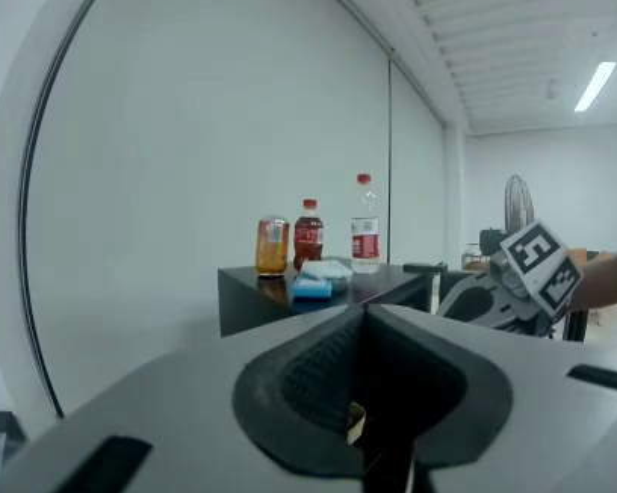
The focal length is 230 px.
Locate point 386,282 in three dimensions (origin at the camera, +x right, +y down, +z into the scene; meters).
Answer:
(0.149, 0.074, 0.437)

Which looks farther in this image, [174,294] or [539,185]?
[539,185]

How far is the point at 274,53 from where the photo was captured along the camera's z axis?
77.1 centimetres

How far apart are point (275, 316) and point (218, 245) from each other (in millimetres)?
515

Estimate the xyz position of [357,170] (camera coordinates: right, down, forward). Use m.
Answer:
(0.274, -0.438, 1.242)

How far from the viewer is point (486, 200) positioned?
268.3cm

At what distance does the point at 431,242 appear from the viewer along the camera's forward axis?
221.6 cm

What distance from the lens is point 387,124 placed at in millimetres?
1429

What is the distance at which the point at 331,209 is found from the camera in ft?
3.723

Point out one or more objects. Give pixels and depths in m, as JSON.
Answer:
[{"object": "blue cloth", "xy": [319, 283], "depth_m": 0.372}, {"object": "fridge", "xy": [256, 298], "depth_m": 0.402}]

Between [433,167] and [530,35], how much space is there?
170.1 cm

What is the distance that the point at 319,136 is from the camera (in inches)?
40.08

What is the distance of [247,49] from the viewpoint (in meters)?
0.696

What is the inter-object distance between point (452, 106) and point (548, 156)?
179.7 centimetres

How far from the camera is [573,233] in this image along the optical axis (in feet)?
6.144

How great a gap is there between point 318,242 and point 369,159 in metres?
1.056

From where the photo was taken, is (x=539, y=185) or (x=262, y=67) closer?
(x=262, y=67)

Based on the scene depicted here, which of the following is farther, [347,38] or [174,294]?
[347,38]
